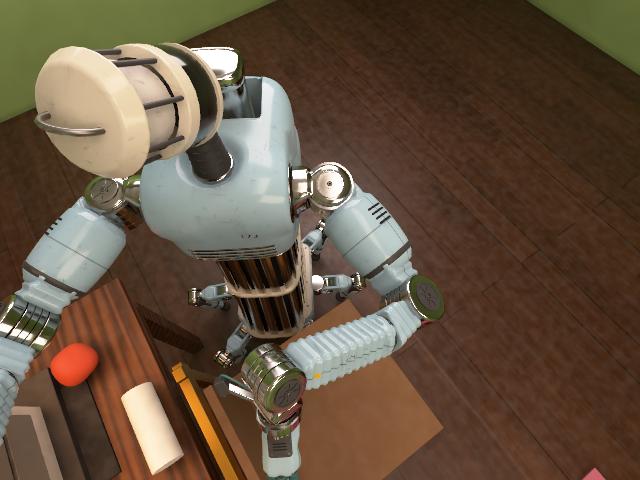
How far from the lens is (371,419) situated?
106.1 cm

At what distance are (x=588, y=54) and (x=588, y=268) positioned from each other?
1537 mm

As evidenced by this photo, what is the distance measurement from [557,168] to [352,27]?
1617 millimetres

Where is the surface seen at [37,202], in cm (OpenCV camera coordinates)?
(-154.6, -20.5, 201.7)

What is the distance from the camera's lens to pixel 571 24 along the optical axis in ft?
8.106

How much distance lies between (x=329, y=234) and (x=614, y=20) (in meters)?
2.705

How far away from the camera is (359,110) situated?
2.237 metres

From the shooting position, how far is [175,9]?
7.721 ft

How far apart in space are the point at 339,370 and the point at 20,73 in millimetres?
2640

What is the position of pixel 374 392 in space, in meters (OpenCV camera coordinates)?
(0.161, 0.451, 1.090)

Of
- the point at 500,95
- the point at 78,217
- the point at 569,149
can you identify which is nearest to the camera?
the point at 78,217

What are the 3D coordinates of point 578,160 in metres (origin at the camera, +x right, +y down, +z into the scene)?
(1.432, -0.440, 2.043)

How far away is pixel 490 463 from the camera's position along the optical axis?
4.759 ft

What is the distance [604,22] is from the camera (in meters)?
2.308

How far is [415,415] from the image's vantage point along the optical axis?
3.484 ft

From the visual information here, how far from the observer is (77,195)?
6.660ft

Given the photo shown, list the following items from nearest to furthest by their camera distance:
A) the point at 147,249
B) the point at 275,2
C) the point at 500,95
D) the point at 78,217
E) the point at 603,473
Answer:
the point at 78,217 < the point at 603,473 < the point at 147,249 < the point at 500,95 < the point at 275,2

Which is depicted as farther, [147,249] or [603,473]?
[147,249]

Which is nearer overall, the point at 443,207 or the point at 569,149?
the point at 443,207

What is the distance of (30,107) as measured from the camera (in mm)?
2301

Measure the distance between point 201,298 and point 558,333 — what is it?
1578mm

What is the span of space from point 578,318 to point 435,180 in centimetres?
93.5

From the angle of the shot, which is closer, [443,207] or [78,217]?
[78,217]
